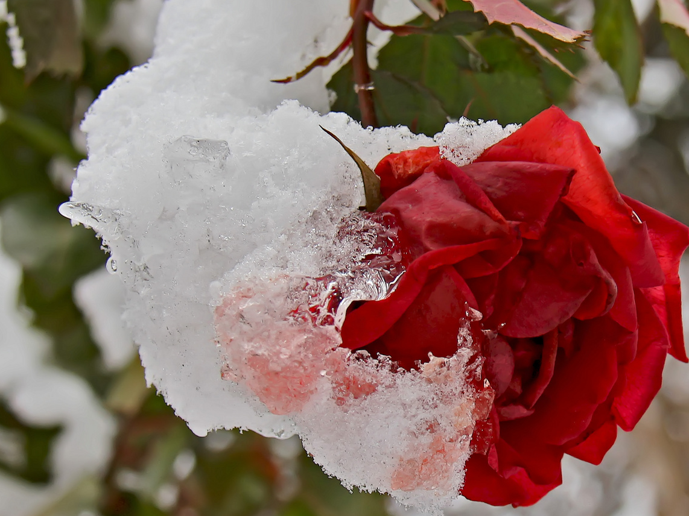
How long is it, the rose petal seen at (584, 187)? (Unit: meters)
0.046 m, roughly.
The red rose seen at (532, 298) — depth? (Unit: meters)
Estimated at 0.220 m.
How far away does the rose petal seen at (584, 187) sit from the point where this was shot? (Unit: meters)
Somewhere near 0.218 m.
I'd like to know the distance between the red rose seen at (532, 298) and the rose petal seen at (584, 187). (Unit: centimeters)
Around 2.7 cm, point to point.
